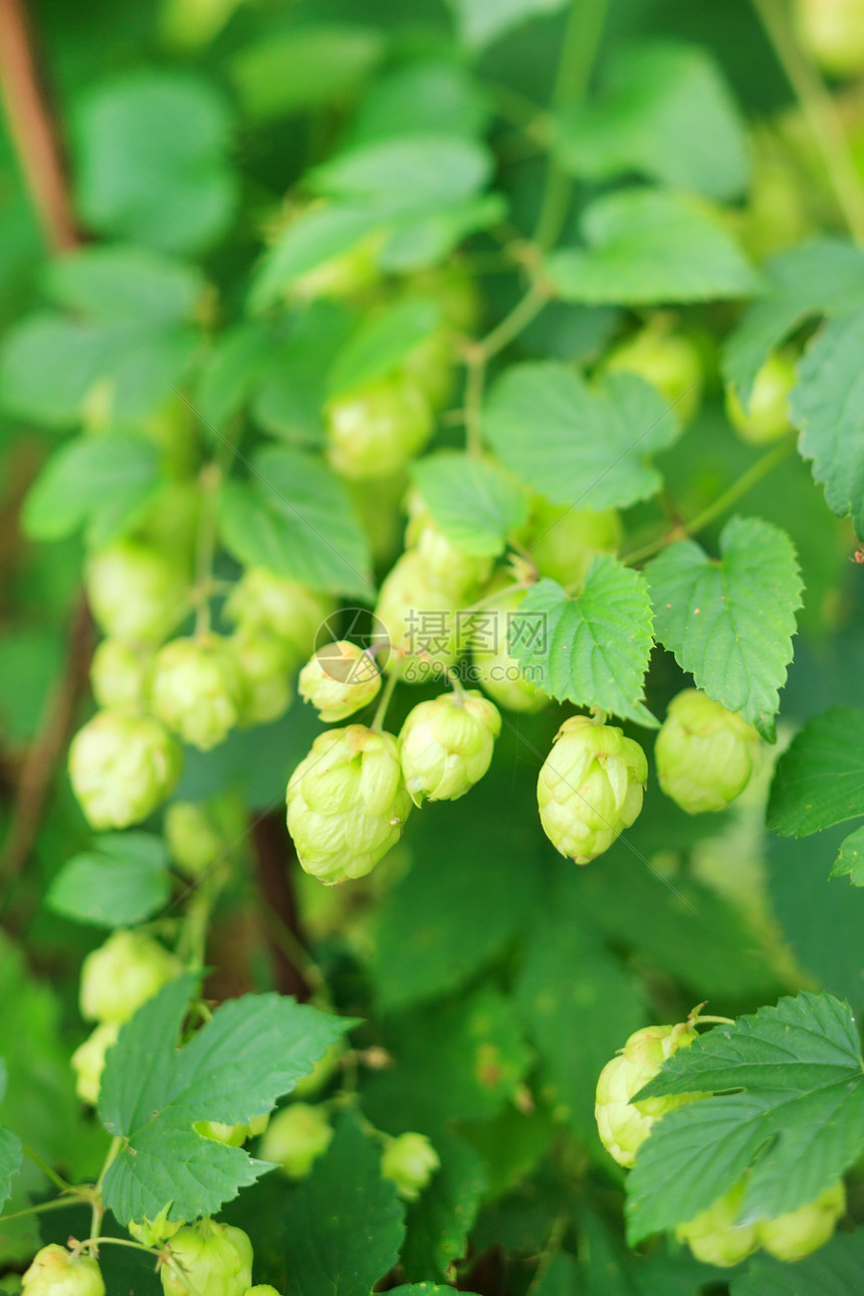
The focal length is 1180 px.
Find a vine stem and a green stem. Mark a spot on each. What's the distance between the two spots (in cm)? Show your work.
Vine stem: pixel (715, 505), depth: about 28.7 cm
Green stem: pixel (206, 545), depth: about 33.2 cm
Difference in the image plane: about 13.3 cm
Depth difference = 33.2 - 28.7 = 4.5 cm
Straight-line distance = sqrt(difference in the image plane^2 + depth difference^2) = sqrt(13.3^2 + 4.5^2) = 14.0 cm
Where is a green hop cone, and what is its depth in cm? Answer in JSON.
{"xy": [348, 803], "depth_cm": 21.8}
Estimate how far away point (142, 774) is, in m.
0.280
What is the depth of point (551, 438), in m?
0.276
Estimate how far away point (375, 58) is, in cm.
39.4
